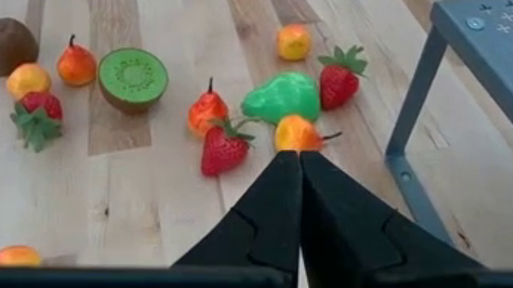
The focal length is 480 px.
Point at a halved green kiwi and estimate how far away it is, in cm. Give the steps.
Location: (132, 73)
Edge pixels: (98, 80), (166, 80)
Size in the image = 166 - 98 = 68 px
Real size ≈ 5.0 cm
Depth = focal length * real size / size in the image = 480 * 5.0 / 68 = 35.3 cm
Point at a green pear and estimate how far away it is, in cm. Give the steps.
Location: (288, 95)
Edge pixels: (243, 101), (318, 95)
Size in the image = sqrt((318 - 243)^2 + (101 - 95)^2) = 75 px
Real size ≈ 5.9 cm
Depth = focal length * real size / size in the image = 480 * 5.9 / 75 = 37.8 cm
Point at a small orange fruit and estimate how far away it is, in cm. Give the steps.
Location: (27, 79)
Edge pixels: (6, 86), (47, 74)
Size in the image = sqrt((47 - 6)^2 + (86 - 74)^2) = 43 px
Real size ≈ 3.1 cm
Depth = focal length * real size / size in the image = 480 * 3.1 / 43 = 34.6 cm
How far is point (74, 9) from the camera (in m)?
0.471
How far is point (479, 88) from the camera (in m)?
0.406
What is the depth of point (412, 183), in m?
0.335
